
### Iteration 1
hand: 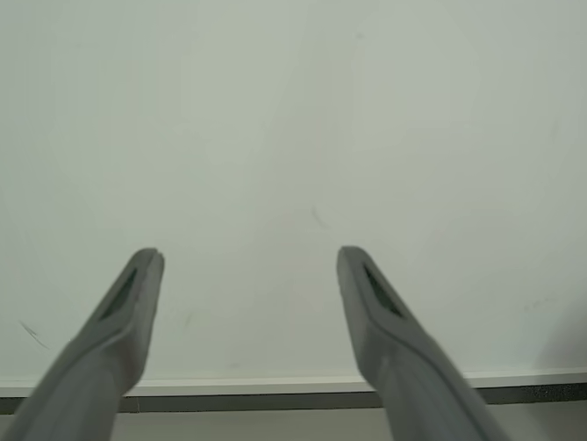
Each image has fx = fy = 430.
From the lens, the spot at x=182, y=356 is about 0.708 metres away.
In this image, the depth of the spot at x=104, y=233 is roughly 0.610 metres.
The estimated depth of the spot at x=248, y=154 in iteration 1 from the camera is 0.591 metres.

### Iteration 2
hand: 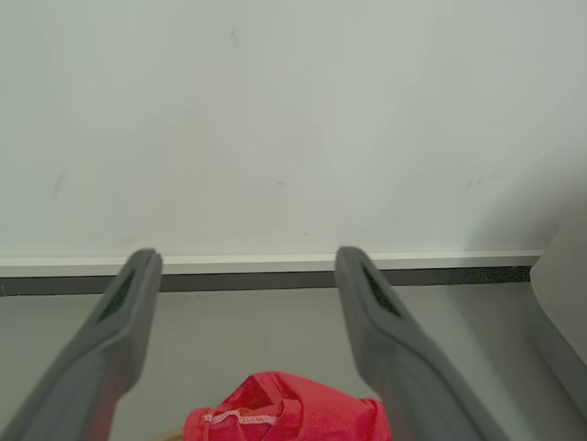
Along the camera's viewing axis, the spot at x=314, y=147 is 0.541 metres out.
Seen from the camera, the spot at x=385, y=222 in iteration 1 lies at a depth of 0.652 metres.
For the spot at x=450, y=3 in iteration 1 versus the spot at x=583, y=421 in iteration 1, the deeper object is the spot at x=583, y=421 in iteration 1.

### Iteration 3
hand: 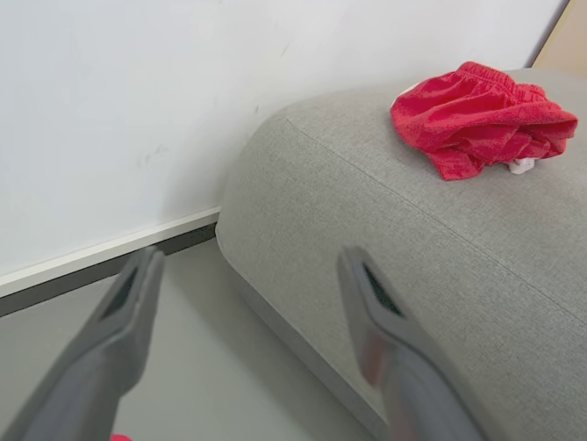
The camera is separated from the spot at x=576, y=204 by 0.468 metres.

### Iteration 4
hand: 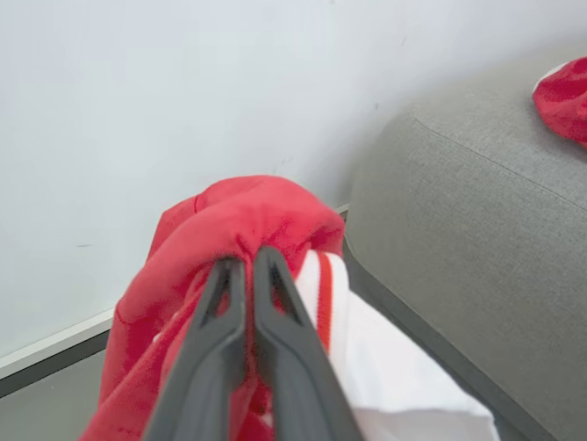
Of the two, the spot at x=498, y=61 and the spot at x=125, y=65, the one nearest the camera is the spot at x=125, y=65.
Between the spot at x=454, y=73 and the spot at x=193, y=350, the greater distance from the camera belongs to the spot at x=454, y=73.
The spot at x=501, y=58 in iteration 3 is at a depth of 1.401 metres.
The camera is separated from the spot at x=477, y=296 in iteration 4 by 0.493 metres.

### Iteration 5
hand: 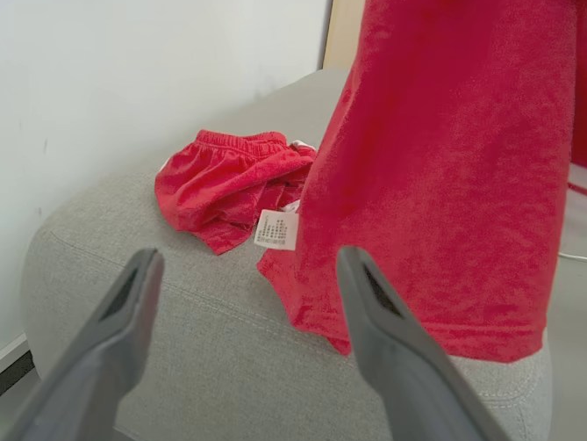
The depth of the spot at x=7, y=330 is 0.588 metres.

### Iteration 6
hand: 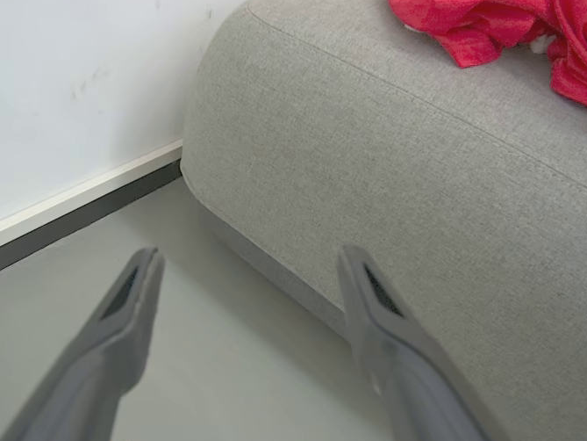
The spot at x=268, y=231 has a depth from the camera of 0.469 metres.
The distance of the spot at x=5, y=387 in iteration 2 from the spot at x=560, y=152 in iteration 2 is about 0.797 metres.
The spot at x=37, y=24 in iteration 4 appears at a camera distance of 0.348 metres.
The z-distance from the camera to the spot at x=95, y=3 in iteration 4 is 0.369 metres.
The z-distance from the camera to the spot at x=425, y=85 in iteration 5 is 0.226 metres.
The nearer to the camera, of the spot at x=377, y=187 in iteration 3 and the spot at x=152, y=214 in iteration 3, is the spot at x=377, y=187 in iteration 3.
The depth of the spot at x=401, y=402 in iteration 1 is 0.075 metres.
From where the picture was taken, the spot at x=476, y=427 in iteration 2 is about 0.064 metres away.
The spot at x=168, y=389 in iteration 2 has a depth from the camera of 0.518 metres.
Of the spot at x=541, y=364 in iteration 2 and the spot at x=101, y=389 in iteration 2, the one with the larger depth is the spot at x=541, y=364 in iteration 2.
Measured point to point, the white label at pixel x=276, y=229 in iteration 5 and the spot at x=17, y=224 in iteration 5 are 0.450 metres apart.
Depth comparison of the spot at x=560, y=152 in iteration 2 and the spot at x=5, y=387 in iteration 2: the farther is the spot at x=560, y=152 in iteration 2.
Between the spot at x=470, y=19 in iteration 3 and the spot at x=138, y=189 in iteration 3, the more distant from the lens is the spot at x=470, y=19 in iteration 3.
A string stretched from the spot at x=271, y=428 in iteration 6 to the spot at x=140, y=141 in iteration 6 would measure 0.410 metres.
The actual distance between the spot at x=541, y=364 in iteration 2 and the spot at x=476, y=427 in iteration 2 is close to 0.713 metres.
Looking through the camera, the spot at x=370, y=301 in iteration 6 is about 0.088 metres away.
